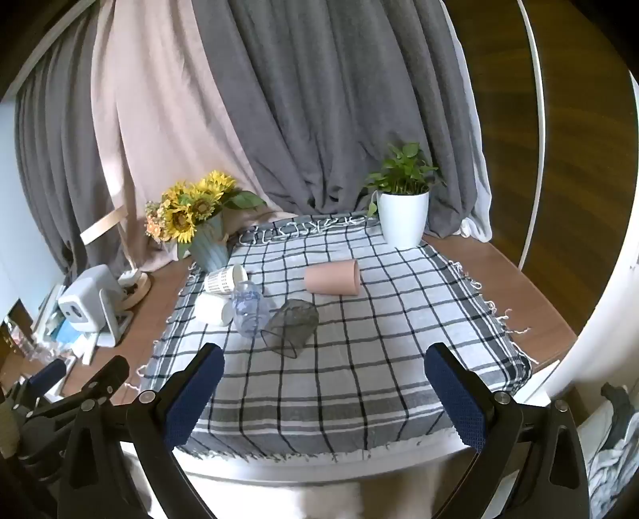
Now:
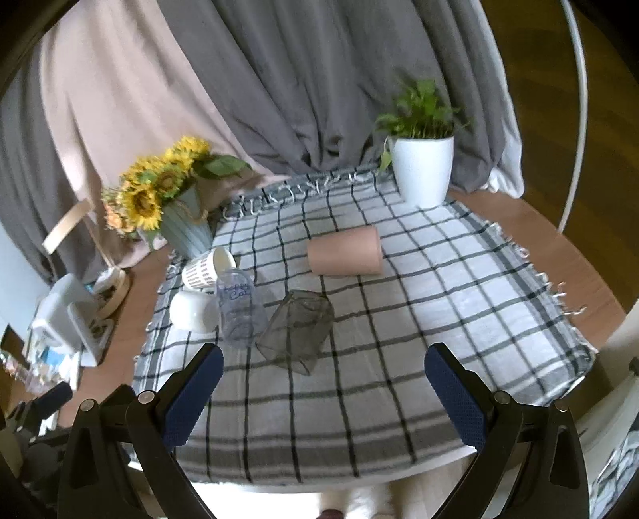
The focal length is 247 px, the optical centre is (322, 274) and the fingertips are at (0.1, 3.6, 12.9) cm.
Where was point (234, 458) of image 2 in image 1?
[232, 415]
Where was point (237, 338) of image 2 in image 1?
[245, 331]
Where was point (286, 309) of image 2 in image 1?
[284, 313]
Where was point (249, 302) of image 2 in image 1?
[257, 307]
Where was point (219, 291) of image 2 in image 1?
[235, 295]
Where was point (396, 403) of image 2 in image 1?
[356, 380]
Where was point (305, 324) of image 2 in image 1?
[297, 325]
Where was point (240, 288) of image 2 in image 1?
[253, 293]
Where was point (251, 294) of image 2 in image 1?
[259, 301]
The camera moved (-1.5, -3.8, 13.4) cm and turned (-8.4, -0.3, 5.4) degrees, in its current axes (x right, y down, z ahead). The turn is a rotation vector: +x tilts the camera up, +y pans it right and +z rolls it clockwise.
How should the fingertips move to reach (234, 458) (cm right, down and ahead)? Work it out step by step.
In image 1: (232, 415)
Lens distortion: too large to triangulate
Depth by eye ≈ 21.9 cm
Right of the camera ≈ -10.6 cm
Down from the camera ≈ 22.0 cm
Offset = (right, down, depth) - fingertips = (-10.6, 22.0, 21.9) - (0.1, 3.6, 12.9) = (-10.7, 18.4, 9.0) cm
Between the fingers? no
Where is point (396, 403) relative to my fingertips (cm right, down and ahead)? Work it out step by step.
In image 1: (356, 380)
Lens distortion: too large to triangulate
Depth by eye ≈ 23.8 cm
Right of the camera ≈ 8.1 cm
Down from the camera ≈ 14.2 cm
Offset = (right, down, depth) - fingertips = (8.1, 14.2, 23.8) - (0.1, 3.6, 12.9) = (8.0, 10.6, 10.9) cm
Between the fingers? no
